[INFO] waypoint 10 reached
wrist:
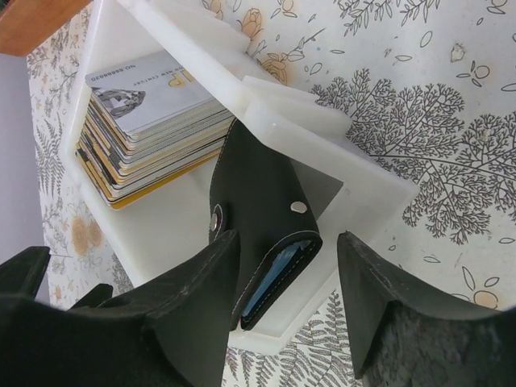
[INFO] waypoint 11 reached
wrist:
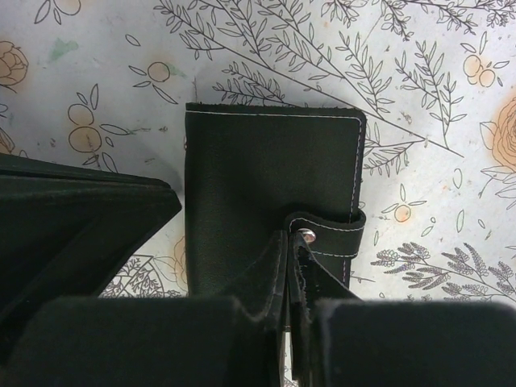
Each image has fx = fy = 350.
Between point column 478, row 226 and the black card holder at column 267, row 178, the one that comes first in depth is the black card holder at column 267, row 178.
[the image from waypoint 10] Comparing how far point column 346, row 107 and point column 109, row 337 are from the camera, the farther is point column 346, row 107.
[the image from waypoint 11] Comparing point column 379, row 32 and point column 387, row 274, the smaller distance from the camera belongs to point column 379, row 32.
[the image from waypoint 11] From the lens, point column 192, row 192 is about 16 centimeters away.
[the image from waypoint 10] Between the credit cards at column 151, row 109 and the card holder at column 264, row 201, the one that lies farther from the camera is the credit cards.
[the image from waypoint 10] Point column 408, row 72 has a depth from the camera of 16 centimeters.
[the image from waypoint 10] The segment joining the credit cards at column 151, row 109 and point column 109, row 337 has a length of 16 centimeters.
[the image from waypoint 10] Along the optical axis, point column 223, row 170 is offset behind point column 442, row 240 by 5 centimeters.
